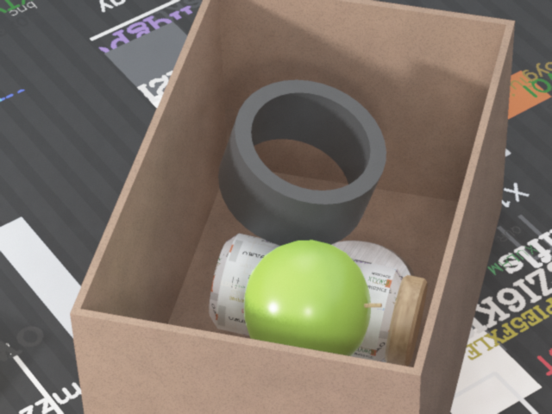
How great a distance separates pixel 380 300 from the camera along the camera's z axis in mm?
1287

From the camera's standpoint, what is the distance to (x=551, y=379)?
1361 mm

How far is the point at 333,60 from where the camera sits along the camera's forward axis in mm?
1405

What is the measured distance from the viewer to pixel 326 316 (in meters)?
1.215

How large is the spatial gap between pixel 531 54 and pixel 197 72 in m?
0.321

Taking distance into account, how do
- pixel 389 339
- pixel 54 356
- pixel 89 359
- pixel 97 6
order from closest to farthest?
pixel 89 359 < pixel 389 339 < pixel 54 356 < pixel 97 6

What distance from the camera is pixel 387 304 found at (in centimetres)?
128.7

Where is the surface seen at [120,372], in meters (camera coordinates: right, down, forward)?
(-0.089, 0.095, 1.211)

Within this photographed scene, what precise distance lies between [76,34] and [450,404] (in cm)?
45.6

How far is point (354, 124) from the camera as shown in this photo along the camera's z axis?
1330mm

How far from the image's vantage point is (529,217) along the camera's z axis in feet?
4.796

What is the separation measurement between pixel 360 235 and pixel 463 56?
0.154m

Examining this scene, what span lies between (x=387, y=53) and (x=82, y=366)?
1.041 ft

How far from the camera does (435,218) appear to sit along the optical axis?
1.460m

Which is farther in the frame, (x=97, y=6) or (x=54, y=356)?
(x=97, y=6)

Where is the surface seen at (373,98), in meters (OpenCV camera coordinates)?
(0.065, -0.073, 1.421)

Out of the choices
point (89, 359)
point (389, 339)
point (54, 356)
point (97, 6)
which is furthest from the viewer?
point (97, 6)

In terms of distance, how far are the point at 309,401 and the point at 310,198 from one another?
14.6 cm

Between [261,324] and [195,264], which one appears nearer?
[261,324]

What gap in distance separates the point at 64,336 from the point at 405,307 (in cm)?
24.6

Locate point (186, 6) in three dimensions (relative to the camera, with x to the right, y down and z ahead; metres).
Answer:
(-0.069, -0.154, 1.628)

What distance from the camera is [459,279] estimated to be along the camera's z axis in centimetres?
126.6
